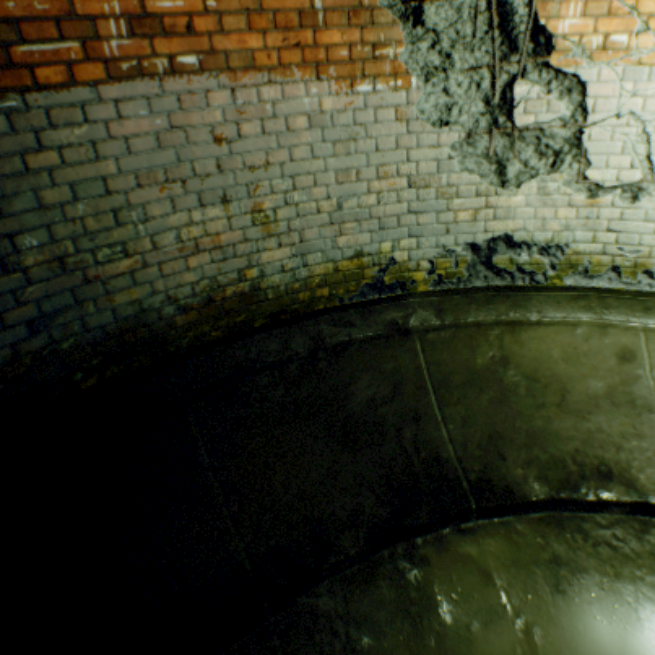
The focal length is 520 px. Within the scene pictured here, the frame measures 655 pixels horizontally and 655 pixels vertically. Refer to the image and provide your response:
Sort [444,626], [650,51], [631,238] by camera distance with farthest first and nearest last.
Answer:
[631,238]
[650,51]
[444,626]

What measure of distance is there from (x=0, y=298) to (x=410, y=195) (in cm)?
246

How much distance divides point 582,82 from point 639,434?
2.30 metres

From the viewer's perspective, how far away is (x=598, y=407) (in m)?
3.41

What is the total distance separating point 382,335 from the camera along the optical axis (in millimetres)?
3934

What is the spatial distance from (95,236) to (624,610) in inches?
132

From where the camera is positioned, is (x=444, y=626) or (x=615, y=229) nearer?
(x=444, y=626)

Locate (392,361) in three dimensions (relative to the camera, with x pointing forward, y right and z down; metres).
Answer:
(3.80, 0.49, 0.24)

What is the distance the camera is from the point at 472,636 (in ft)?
8.22

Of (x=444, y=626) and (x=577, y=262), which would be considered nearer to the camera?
(x=444, y=626)

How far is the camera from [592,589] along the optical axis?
2.60 m

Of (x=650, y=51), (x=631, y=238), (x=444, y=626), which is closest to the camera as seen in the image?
(x=444, y=626)

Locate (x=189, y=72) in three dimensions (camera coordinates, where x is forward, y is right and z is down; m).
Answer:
(2.83, -0.73, -1.38)

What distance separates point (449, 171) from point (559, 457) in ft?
6.63

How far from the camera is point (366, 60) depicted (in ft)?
10.0

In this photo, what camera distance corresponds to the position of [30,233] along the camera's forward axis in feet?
9.20

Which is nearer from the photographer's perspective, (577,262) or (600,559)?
(600,559)

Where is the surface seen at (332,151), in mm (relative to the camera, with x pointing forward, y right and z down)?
(3318, 44, -1140)

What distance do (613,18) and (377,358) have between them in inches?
104

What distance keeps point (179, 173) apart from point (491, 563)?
278cm

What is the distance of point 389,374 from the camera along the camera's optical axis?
12.3 ft

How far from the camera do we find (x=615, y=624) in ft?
8.01

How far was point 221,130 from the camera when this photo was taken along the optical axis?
9.98ft
